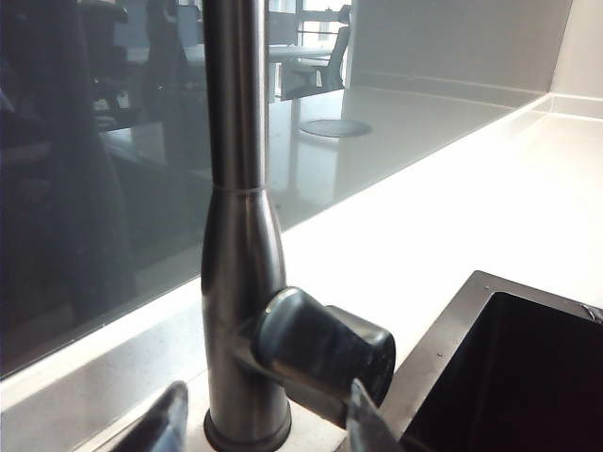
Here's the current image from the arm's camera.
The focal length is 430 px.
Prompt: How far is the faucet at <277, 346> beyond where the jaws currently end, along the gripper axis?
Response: ~17 mm

